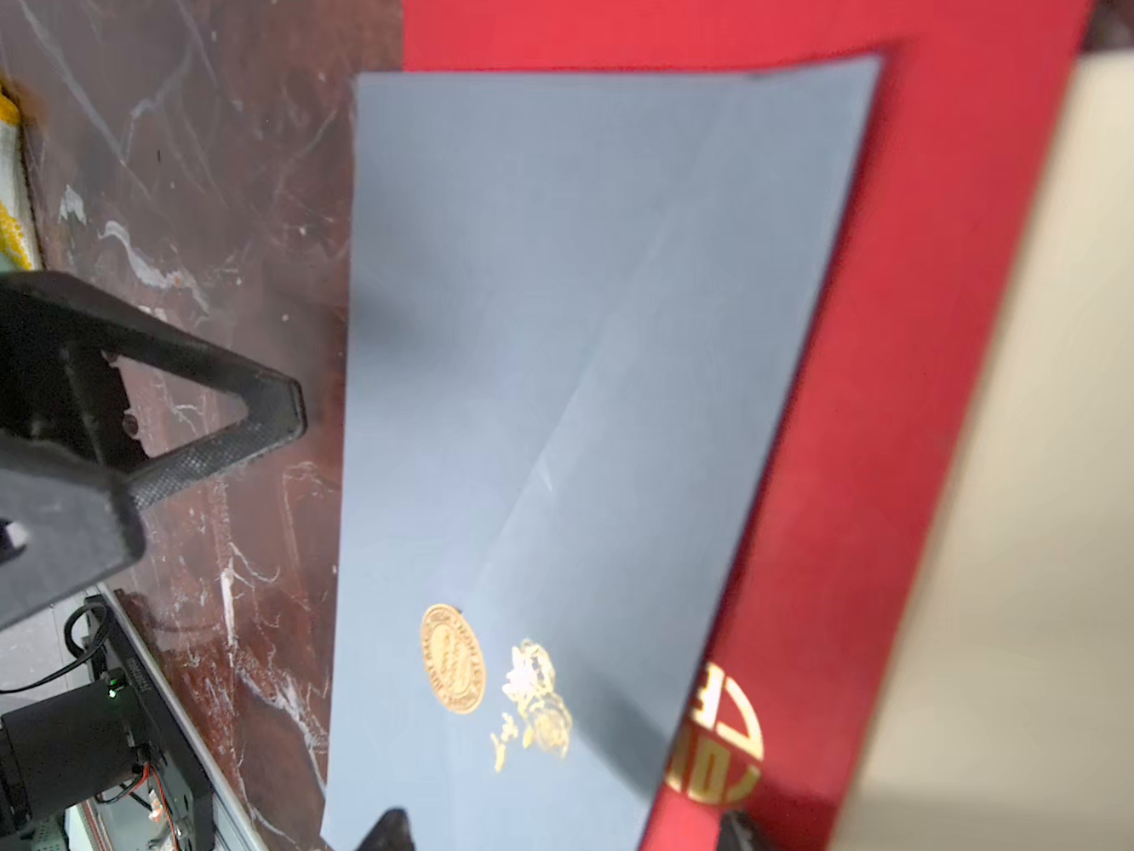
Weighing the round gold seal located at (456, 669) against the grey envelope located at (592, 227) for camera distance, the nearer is the grey envelope.
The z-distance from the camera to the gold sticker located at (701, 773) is 4 inches.
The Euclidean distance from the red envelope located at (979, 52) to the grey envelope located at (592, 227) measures 2 inches.
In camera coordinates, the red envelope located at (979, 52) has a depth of 2 inches.
